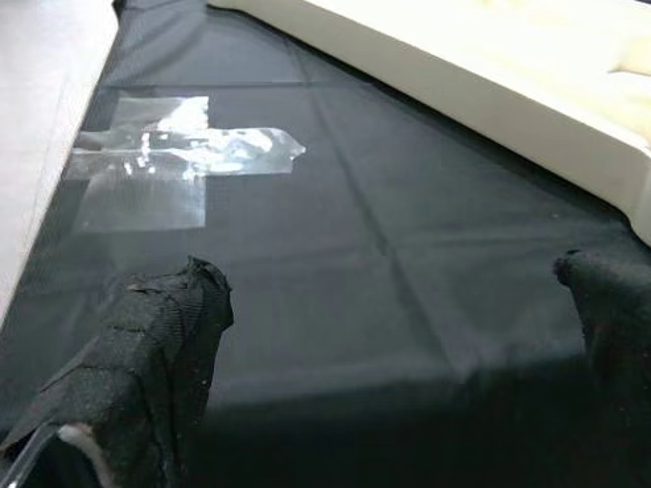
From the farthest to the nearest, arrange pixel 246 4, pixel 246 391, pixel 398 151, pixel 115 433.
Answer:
1. pixel 246 4
2. pixel 398 151
3. pixel 246 391
4. pixel 115 433

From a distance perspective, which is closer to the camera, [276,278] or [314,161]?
[276,278]

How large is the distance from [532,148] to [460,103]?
0.059m

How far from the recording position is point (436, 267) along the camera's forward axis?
23.0 centimetres

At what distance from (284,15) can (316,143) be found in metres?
0.223

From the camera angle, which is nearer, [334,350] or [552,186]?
[334,350]

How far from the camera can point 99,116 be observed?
0.331 meters

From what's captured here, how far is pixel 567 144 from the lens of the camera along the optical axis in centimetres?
28.4

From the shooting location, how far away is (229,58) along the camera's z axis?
419mm

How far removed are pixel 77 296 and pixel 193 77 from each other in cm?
22.5

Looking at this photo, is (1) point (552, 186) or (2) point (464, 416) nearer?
(2) point (464, 416)

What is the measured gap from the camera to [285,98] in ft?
1.192

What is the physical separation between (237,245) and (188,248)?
0.068 feet

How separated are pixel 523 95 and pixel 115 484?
0.293 meters

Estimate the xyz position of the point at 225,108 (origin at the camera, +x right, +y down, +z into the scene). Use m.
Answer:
(-0.065, -0.087, 0.345)

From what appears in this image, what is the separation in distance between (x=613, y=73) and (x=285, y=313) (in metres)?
0.391

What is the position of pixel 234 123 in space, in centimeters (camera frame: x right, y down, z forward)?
(-5.6, -7.4, 33.1)

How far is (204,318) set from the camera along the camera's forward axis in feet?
0.290

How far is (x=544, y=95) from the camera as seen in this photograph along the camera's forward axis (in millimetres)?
295

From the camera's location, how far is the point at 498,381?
0.188 m

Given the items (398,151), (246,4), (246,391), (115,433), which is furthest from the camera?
(246,4)

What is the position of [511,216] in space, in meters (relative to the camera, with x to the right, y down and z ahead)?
(0.093, -0.014, 0.262)

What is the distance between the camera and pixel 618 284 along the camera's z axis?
0.274 ft
